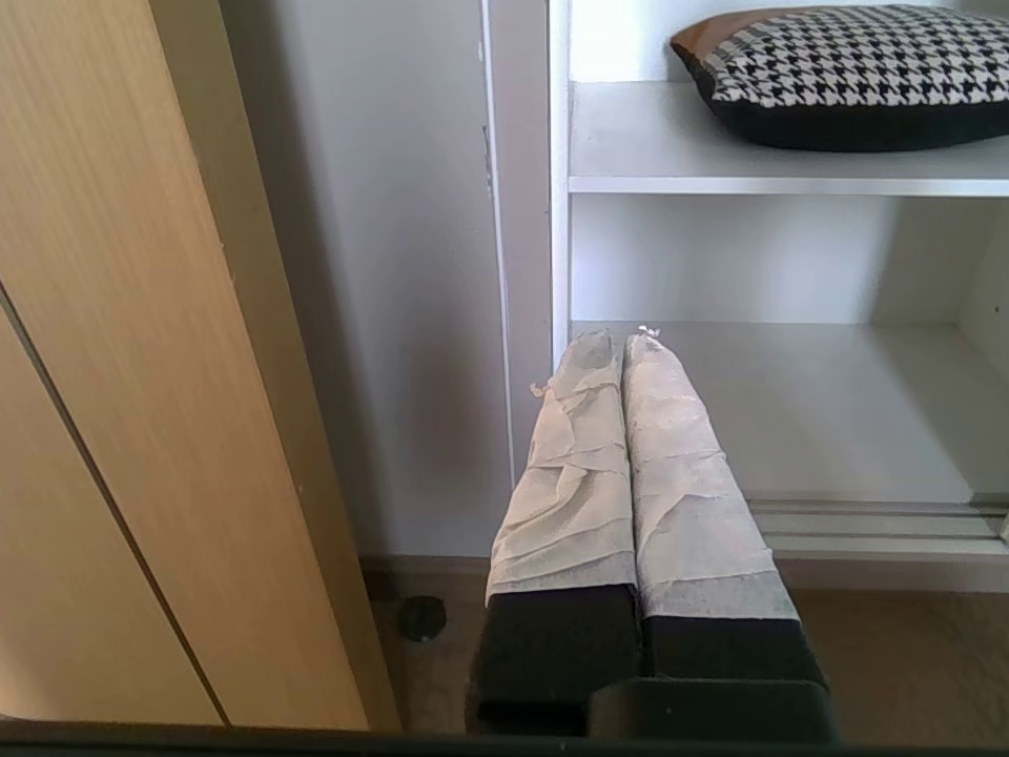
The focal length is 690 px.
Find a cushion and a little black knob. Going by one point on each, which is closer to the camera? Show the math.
Cushion: at (908, 74), depth ~ 69.2 cm
Little black knob: at (423, 619), depth ~ 89.6 cm
Depths: 69.2 < 89.6
Answer: cushion
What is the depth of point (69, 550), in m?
0.422
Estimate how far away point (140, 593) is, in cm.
44.4
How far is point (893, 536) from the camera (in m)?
0.904
